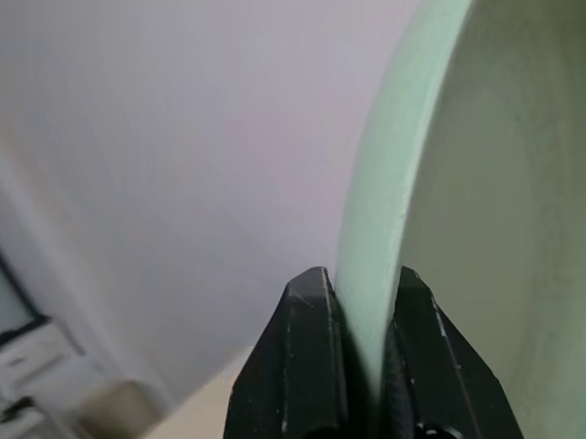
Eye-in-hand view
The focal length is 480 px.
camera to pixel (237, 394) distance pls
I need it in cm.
6.1 centimetres from the camera.
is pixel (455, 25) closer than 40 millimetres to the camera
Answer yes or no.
no
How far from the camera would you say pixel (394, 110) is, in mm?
About 74 millimetres.
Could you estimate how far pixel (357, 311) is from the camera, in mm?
It's 70 millimetres away.
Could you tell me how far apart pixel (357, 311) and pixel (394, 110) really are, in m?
It's about 0.031 metres.
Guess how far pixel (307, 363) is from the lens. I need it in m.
Roughly 0.061 metres from the viewpoint.
